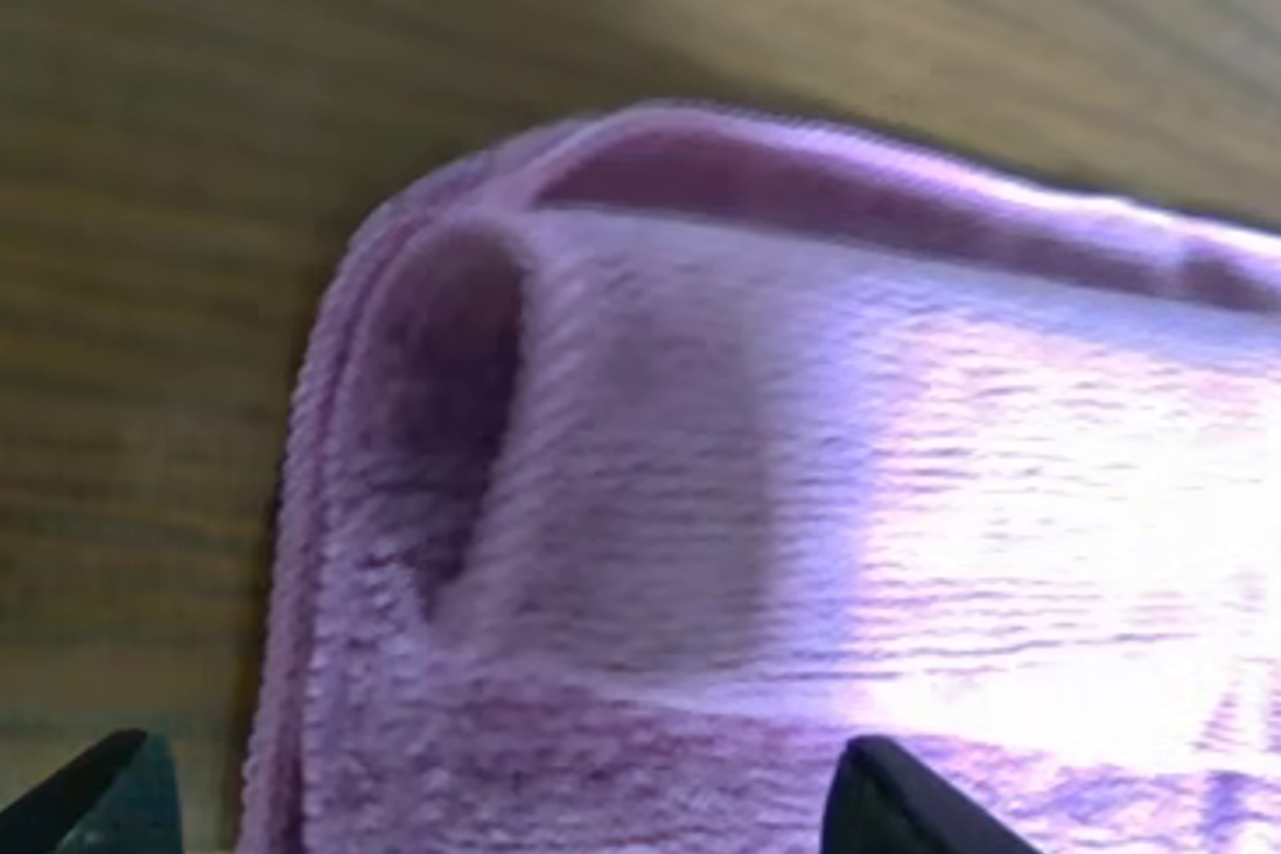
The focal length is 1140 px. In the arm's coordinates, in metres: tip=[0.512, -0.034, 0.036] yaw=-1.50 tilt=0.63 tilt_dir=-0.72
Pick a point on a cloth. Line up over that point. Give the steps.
Cloth: at (827, 439)
Where the gripper would land: (345, 690)
Error right in the image ≈ 0.056 m
Error up in the image ≈ 0.027 m
Image right, in the arm's axes = (cos(yaw), sin(yaw)) = (cos(-1.50), sin(-1.50)) = (0.071, -0.997)
Image up, in the arm's axes = (-sin(yaw), cos(yaw)) = (0.997, 0.071)
Move = error right × image right + error up × image up = 0.056 × (0.071, -0.997) + 0.027 × (0.997, 0.071) = (0.031, -0.054) m
Goal = tip + move = (0.512, -0.034) + (0.031, -0.054) = (0.543, -0.088) m
Distance to move = √(0.031² + (-0.054)²) = 0.062 m
Lined up to begin with (within 0.02 m)? 0.062 ≥ 0.02, so no
